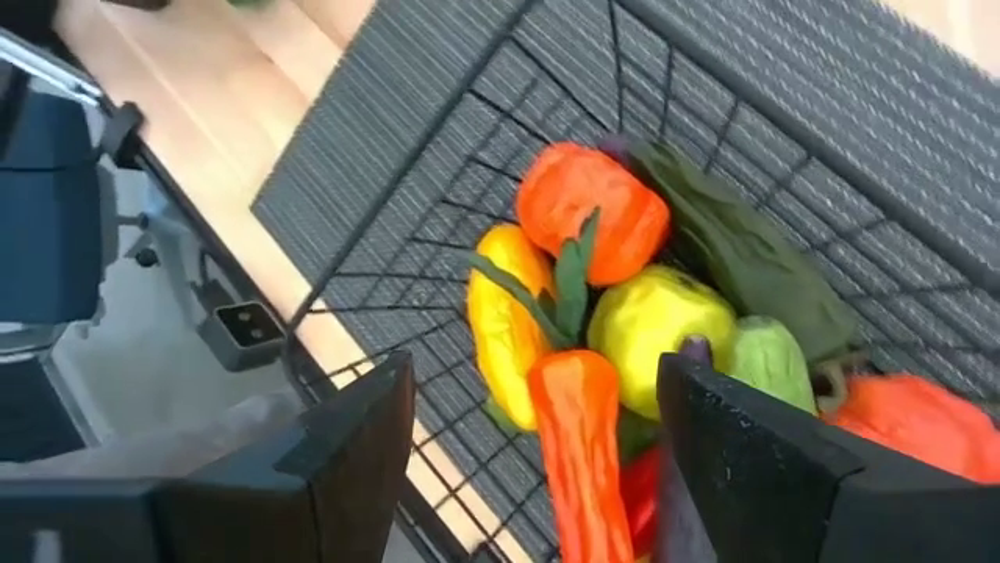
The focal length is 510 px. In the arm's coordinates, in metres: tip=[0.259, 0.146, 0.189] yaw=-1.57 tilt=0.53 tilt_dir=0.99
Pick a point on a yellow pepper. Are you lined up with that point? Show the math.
Yellow pepper: pixel (661, 307)
Where the gripper would land: (649, 304)
Error right in the image ≈ 0.005 m
Error up in the image ≈ -0.001 m
Image right, in the arm's axes = (cos(yaw), sin(yaw)) = (cos(-1.57), sin(-1.57)) = (0.001, -1.000)
Image up, in the arm's axes = (-sin(yaw), cos(yaw)) = (1.000, 0.001)
Move = error right × image right + error up × image up = 0.005 × (0.001, -1.000) + (-0.001) × (1.000, 0.001) = (-0.001, -0.005) m
New position = tip + move = (0.259, 0.146) + (-0.001, -0.005) = (0.258, 0.141) m
Distance to move = √((-0.001)² + (-0.005)²) = 0.005 m
Lined up (within 0.02 m)? 0.005 < 0.02, so yes
